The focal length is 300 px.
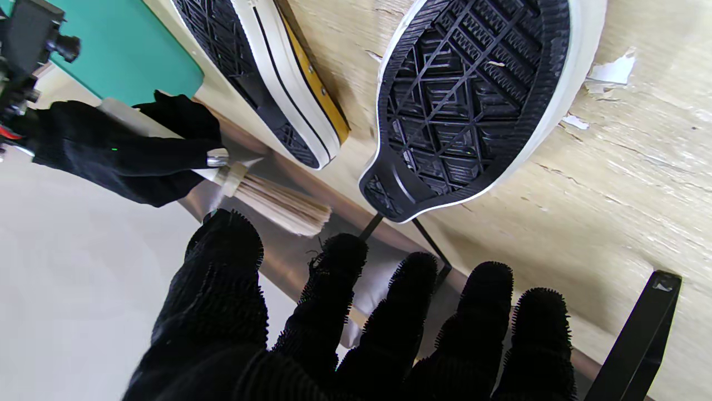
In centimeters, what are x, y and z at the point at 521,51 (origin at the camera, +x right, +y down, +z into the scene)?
(6.1, -5.7, 10.7)

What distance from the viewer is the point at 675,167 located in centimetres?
14.4

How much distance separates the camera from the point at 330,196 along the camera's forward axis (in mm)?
617

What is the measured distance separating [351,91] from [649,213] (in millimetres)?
229

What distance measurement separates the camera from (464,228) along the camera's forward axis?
365mm

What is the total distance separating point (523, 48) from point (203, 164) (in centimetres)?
20.2

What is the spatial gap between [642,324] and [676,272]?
0.04 metres

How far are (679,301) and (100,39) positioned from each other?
0.67m

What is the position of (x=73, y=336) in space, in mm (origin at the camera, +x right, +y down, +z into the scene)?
(-523, 234, 572)

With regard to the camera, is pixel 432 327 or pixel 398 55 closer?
pixel 398 55

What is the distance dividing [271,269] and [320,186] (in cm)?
19.2

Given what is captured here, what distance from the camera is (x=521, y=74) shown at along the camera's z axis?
111 millimetres

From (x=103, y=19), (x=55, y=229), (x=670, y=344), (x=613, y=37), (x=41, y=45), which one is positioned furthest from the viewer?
(x=55, y=229)

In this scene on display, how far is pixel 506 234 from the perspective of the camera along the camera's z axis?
12.26 inches

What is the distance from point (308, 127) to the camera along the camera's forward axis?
11.17 inches

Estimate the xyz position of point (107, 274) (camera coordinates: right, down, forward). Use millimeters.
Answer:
(-491, 126, 615)

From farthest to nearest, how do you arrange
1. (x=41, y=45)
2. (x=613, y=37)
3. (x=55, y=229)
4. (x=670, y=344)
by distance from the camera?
(x=55, y=229)
(x=670, y=344)
(x=41, y=45)
(x=613, y=37)

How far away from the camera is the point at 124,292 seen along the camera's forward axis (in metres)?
0.60

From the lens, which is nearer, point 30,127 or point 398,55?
point 398,55

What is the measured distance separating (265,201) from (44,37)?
0.17m

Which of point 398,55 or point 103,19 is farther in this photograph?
point 103,19

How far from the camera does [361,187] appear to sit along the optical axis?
11.38 inches

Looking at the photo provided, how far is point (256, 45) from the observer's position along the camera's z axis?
0.22 meters
